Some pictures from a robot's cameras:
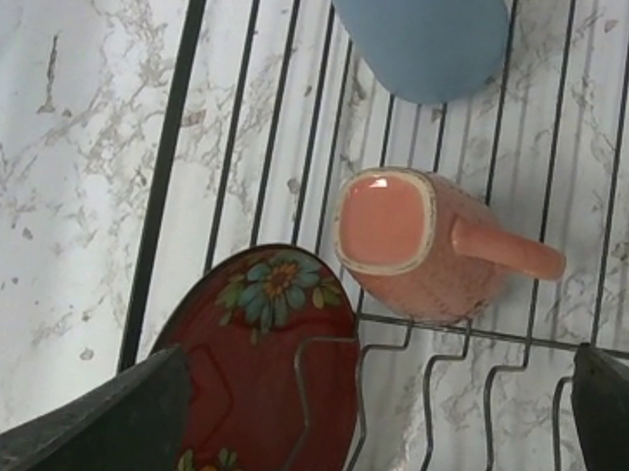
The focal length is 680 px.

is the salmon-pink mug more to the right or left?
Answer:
Right
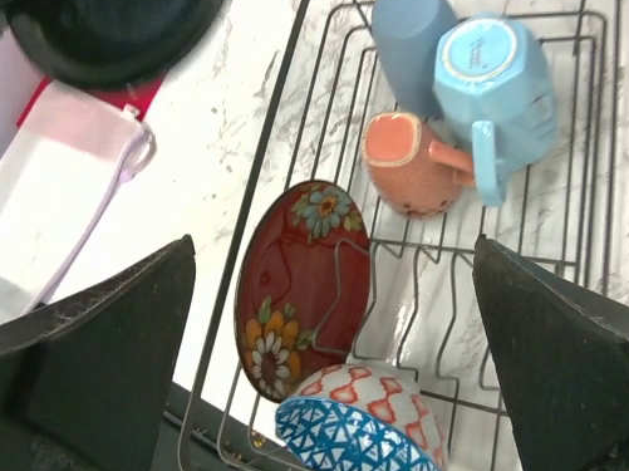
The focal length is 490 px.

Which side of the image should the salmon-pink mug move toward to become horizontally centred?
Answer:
Left
